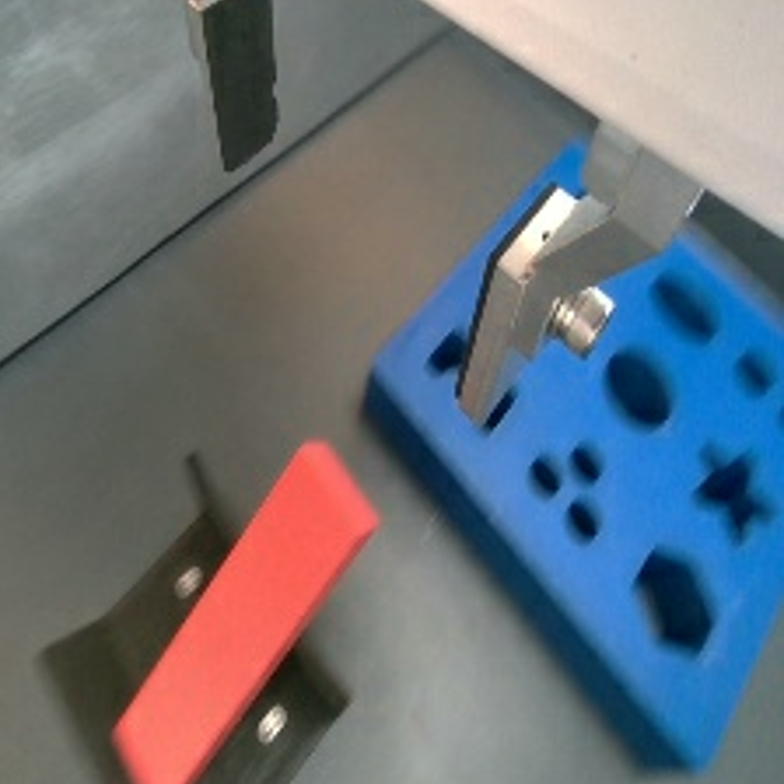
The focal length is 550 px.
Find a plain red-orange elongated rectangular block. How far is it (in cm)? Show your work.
Location: (316, 519)
Opposite edges: (199, 598), (281, 653)
Size in pixels = sqrt((281 - 199)^2 + (653 - 598)^2) = 99 px
True size ≈ 4.5 cm
Distance from the camera = focal length * true size / size in pixels = 550 * 4.5 / 99 = 25.0 cm
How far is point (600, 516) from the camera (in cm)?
30.8
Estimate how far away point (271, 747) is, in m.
0.293
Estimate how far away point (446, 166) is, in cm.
47.0
